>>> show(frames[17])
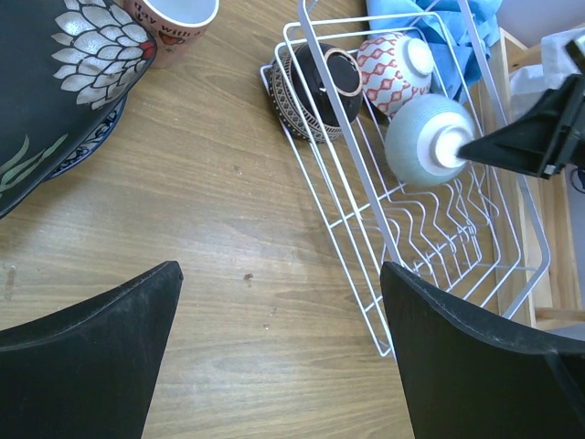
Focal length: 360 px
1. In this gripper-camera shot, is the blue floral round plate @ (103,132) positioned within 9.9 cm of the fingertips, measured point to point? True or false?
False
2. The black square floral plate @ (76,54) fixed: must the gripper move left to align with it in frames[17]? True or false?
True
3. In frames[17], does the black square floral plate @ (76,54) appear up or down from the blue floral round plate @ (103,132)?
Up
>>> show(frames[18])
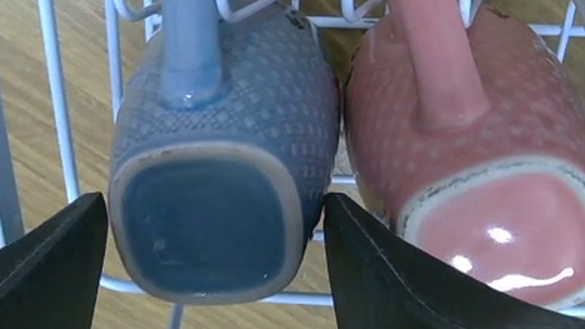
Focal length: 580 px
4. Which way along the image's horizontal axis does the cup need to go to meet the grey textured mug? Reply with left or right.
Left
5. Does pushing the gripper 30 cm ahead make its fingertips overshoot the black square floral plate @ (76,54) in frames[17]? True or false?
True
